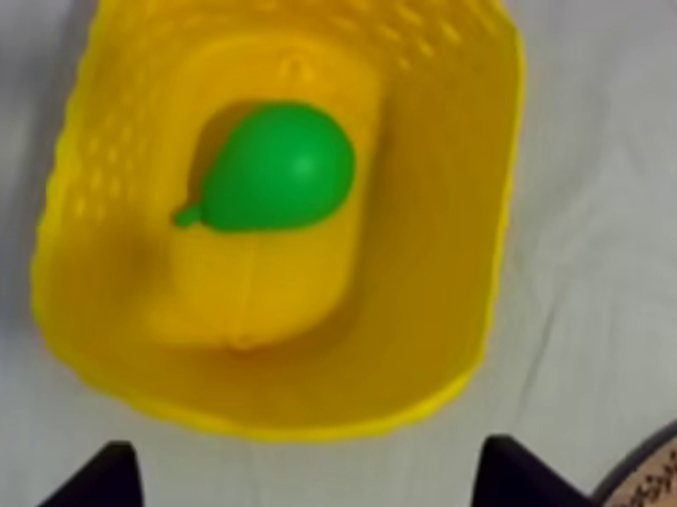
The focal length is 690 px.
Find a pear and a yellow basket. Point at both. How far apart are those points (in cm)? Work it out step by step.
Pear: pixel (274, 166), depth ≈ 31.5 cm
Yellow basket: pixel (441, 283), depth ≈ 32.8 cm
Gap across the image ≈ 9.7 cm
Depth gap = 32.8 − 31.5 = 1.3 cm
Straight-line distance = √(gap across the image² + depth gap²) = √(9.7² + 1.3²) = 9.8 cm
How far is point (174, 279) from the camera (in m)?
0.374
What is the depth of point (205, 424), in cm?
26.0
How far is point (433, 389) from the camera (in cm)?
27.9
